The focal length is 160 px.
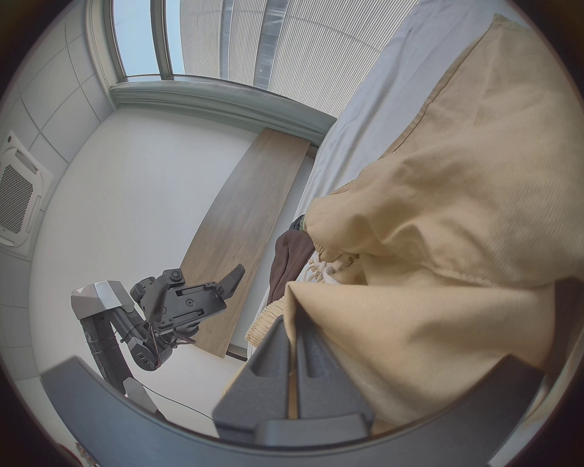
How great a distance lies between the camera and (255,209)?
0.90 m

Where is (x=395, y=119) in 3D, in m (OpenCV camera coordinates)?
(0.171, -0.187, 0.192)

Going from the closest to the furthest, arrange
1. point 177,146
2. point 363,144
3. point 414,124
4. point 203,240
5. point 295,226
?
point 414,124 → point 363,144 → point 295,226 → point 203,240 → point 177,146

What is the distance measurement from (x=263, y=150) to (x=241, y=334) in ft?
3.86

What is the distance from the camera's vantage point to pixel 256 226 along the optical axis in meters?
0.87

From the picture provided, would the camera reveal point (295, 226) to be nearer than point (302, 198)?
Yes

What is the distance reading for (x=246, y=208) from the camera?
901 millimetres

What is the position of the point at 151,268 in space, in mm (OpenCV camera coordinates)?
(-840, 206, 735)

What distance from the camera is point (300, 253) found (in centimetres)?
31.8

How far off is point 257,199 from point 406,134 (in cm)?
85.1

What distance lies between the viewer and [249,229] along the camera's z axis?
2.837 feet

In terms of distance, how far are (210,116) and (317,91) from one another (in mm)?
911

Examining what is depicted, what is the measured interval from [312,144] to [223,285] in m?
1.22

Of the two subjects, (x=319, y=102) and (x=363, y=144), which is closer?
(x=363, y=144)

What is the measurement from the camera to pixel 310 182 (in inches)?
31.83

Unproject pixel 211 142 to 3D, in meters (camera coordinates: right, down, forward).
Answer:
(-0.625, -0.712, 1.043)

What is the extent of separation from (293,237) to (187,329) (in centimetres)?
28.2

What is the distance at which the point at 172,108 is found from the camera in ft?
3.33

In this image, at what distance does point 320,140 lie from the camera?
3.454ft

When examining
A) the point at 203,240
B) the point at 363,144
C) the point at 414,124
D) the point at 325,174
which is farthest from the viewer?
the point at 203,240

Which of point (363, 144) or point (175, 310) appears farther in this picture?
point (363, 144)

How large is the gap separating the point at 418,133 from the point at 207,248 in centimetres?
93.2

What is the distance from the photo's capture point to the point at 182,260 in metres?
0.76
